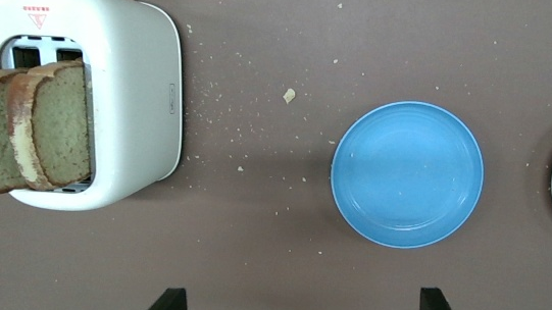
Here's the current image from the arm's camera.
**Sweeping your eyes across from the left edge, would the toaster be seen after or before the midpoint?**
before

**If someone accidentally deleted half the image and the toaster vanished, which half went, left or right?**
left

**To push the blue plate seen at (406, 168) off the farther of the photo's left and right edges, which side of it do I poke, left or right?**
right

